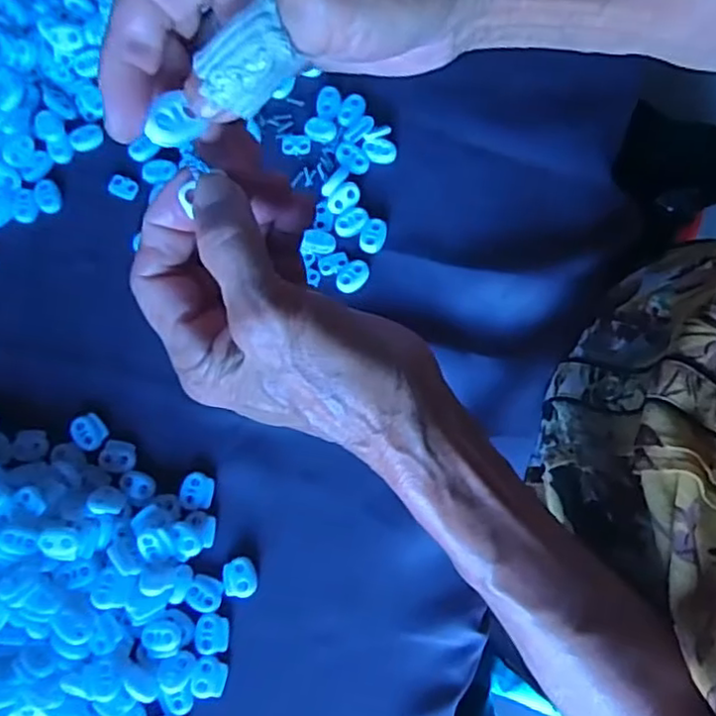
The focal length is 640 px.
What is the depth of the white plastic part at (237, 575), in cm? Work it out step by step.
Edges: (240, 557), (240, 600)
True span: about 2.5 cm
Span in pixels = 600 - 557 = 43 px
Depth = focal length * true span / span in pixels = 640 * 2.5 / 43 = 37.2 cm
